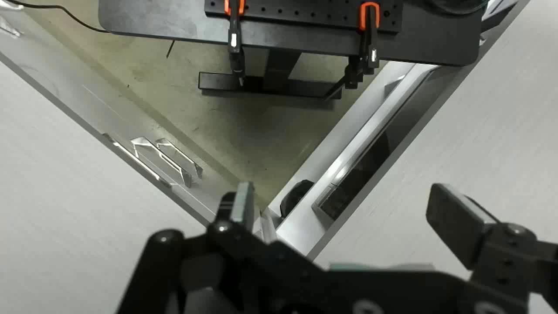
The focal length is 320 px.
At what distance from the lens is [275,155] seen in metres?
1.502

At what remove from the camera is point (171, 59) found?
1.454 metres

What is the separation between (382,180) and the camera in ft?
1.735

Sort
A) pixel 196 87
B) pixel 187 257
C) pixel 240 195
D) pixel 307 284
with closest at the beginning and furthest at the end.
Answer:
pixel 307 284
pixel 187 257
pixel 240 195
pixel 196 87

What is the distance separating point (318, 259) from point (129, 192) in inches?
12.53

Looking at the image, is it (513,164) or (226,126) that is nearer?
(513,164)

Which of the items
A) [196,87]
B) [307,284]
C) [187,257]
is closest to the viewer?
[307,284]

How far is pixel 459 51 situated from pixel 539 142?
205 millimetres

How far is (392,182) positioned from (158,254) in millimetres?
485

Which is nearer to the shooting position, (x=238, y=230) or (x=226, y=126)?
(x=238, y=230)

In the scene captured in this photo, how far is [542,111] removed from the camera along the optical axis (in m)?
0.540

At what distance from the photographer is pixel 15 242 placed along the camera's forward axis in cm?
48.5

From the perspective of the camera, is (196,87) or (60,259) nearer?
(60,259)

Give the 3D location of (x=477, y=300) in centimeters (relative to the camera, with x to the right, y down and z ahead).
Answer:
(4.6, 3.4, 7.5)

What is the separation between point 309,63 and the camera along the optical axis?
1.486 metres

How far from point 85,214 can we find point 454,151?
1.967ft

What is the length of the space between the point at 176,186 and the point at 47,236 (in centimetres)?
20.1

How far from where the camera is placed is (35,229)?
487 millimetres

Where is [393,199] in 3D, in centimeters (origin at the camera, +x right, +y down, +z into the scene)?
(18.8, 6.8, 53.1)

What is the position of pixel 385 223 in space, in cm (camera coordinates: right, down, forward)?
(17.4, 10.7, 53.0)

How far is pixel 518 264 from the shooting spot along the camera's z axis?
9.2 centimetres

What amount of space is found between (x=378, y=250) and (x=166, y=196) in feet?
1.159

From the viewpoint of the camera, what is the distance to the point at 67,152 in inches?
19.15
